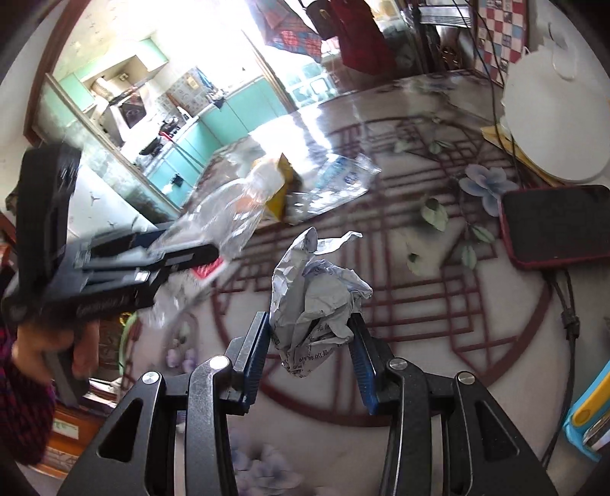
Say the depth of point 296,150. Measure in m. 0.407 metres.
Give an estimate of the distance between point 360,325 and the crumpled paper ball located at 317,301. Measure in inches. 0.9 inches.
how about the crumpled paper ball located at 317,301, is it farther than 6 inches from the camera No.
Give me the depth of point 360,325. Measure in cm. 10.2 centimetres.
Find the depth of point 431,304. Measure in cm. 16.7 centimetres.
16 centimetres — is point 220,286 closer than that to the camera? No.
